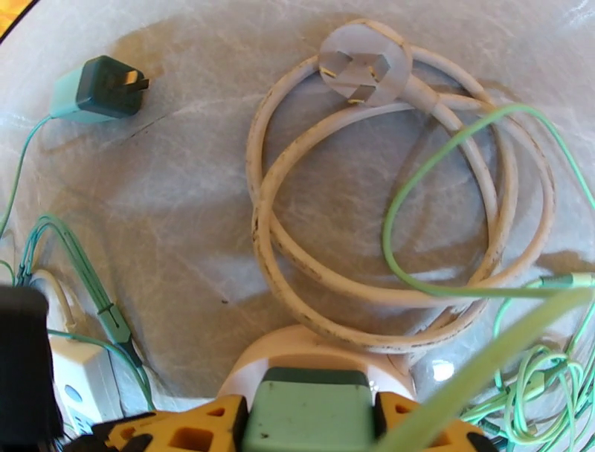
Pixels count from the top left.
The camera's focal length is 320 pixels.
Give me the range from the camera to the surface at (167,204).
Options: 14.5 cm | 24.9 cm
14.5 cm
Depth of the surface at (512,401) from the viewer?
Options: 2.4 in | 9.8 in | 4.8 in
4.8 in
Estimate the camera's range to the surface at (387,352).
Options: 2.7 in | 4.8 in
4.8 in
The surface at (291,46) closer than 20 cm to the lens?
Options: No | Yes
Yes
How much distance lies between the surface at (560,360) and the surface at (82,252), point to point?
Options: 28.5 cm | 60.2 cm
28.5 cm
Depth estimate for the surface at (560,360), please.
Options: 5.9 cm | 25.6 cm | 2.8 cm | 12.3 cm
12.3 cm
